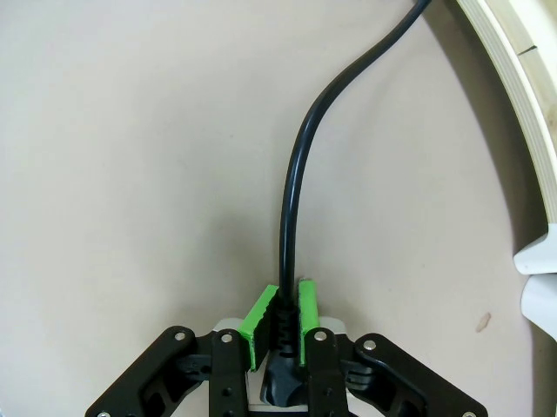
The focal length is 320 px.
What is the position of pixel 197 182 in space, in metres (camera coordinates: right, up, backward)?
(-0.041, 0.017, -0.155)

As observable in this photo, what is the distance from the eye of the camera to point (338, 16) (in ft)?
0.536

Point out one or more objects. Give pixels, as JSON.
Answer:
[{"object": "cable", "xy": [291, 186]}]

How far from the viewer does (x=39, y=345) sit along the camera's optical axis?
142 millimetres

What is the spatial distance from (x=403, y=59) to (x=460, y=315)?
0.548 ft

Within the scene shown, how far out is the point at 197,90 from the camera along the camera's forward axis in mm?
155

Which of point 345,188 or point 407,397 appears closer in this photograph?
point 407,397

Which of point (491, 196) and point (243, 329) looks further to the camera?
point (491, 196)

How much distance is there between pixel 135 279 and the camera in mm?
151

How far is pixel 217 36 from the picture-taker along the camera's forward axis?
0.155 metres

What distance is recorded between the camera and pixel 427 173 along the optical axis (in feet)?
0.557

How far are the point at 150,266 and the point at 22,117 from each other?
12.6 cm

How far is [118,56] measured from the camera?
0.487 feet

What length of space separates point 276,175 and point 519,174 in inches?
6.90

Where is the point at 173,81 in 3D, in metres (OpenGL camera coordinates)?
(-0.057, 0.072, -0.153)

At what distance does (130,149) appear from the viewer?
0.493 feet

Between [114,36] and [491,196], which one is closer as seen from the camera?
[114,36]

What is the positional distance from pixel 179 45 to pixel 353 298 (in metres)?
0.171
